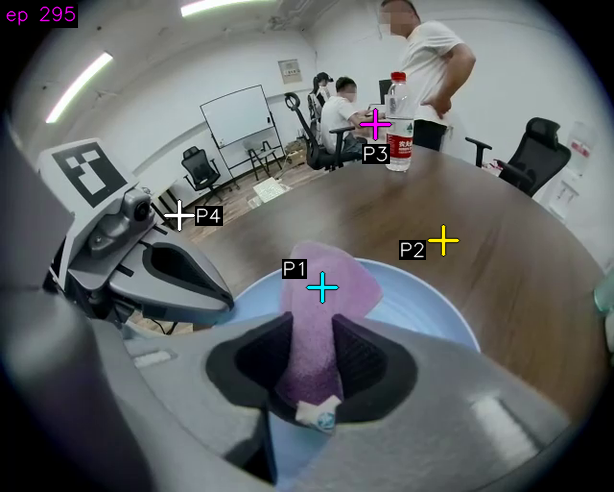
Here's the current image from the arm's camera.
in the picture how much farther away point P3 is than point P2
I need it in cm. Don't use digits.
One hundred fourteen centimetres.

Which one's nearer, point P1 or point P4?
Point P1.

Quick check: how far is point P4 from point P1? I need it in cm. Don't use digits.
Four hundred five centimetres.

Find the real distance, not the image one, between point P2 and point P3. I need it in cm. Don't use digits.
One hundred eighty-six centimetres.

